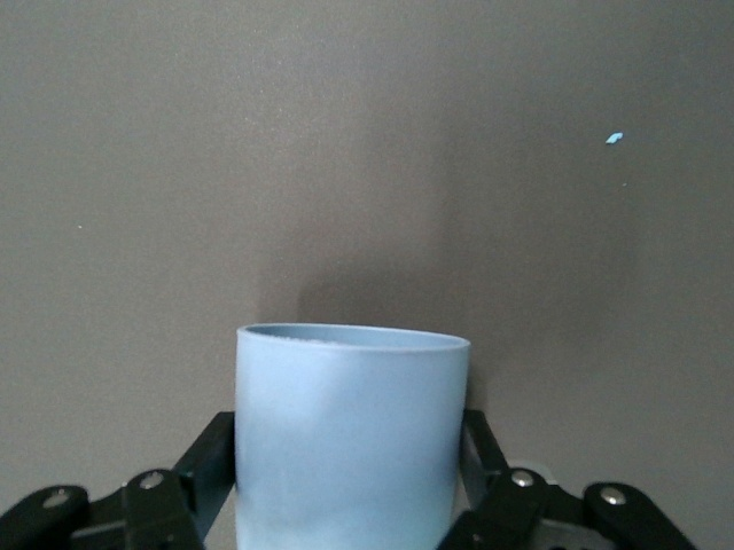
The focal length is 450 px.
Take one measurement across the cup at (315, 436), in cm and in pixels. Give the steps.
Actual span ≈ 6.3 cm
Edges: (235, 435), (457, 440)
Span in the image = sqrt((457 - 235)^2 + (440 - 435)^2) = 222 px
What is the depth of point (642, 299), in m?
0.182
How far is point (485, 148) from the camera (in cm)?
19.0
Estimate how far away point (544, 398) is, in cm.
17.9
